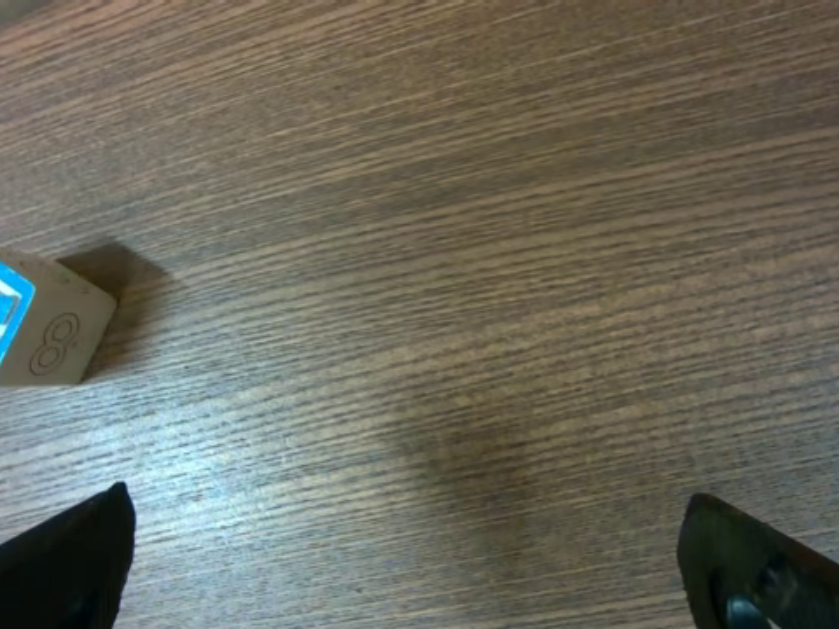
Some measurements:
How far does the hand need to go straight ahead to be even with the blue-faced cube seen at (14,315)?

Approximately 0.056 metres.

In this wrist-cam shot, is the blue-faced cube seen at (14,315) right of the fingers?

No.

